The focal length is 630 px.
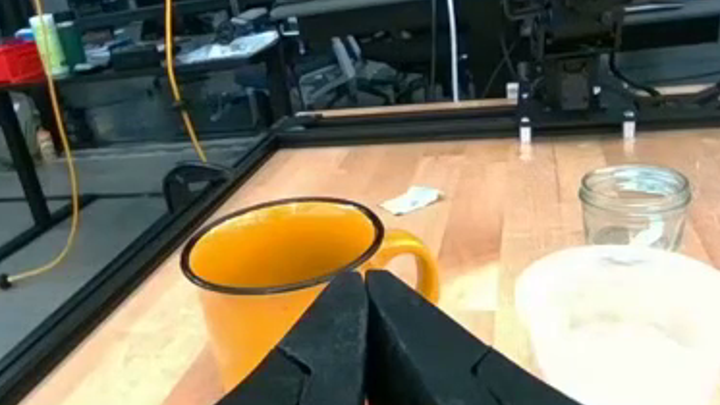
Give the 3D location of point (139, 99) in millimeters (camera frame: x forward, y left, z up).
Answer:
(3656, 1330, 623)

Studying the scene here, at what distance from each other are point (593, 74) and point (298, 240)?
0.465m

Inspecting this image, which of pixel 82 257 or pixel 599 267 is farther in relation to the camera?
pixel 82 257

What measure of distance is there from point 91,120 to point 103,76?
176.5 cm

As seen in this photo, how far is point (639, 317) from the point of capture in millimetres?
368

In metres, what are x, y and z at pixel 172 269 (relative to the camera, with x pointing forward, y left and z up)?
(0.532, 0.164, -0.058)

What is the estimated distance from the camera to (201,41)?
229.5cm

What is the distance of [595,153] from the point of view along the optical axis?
0.666m

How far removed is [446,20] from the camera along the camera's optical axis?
1056mm

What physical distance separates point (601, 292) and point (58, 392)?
1.111ft

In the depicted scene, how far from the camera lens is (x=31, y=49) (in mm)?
2243

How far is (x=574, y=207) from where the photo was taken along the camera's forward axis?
557 millimetres

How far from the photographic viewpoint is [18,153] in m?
2.835

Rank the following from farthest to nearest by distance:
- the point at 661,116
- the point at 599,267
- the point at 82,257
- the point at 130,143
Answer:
the point at 130,143, the point at 82,257, the point at 661,116, the point at 599,267

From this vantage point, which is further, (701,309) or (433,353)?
(701,309)

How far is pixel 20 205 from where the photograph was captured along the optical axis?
3.258 metres

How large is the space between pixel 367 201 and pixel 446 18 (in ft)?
1.785

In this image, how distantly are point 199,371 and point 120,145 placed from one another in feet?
12.133

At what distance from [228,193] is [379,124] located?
0.236 meters

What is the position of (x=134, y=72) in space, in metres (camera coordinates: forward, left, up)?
(2.116, 0.791, 0.456)

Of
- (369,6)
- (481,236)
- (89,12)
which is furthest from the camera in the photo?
(89,12)

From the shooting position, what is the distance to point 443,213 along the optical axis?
1.903ft

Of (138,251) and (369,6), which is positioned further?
(369,6)
